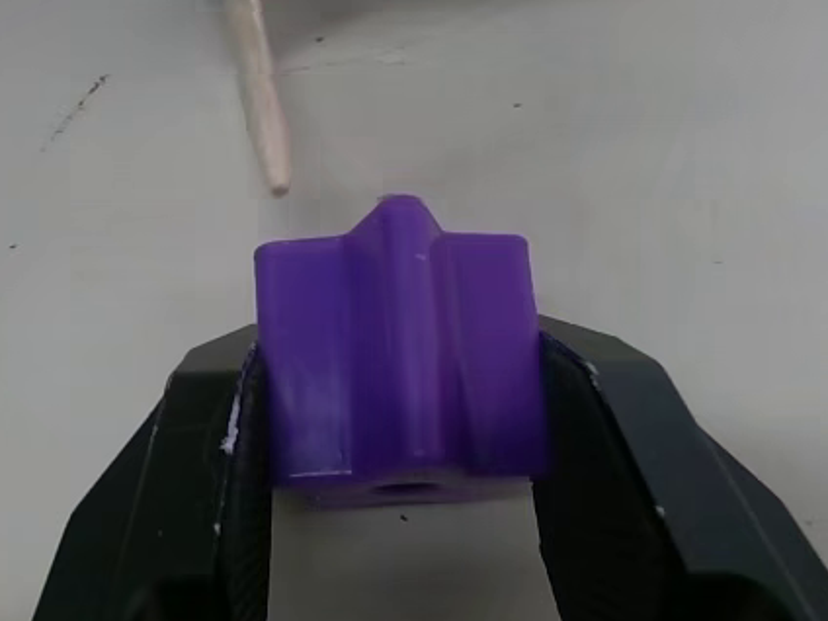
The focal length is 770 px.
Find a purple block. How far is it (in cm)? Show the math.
Pixel: (395, 323)
Edges: (263, 361), (538, 338)
Span in pixels = √((538 - 263)² + (361 - 338)²) = 276 px
Physical span ≈ 3.0 cm
Distance from the camera = focal length × physical span / span in pixels = 770 × 3.0 / 276 = 8.4 cm
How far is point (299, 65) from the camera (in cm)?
12.4
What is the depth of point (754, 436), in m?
0.097
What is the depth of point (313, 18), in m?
0.128
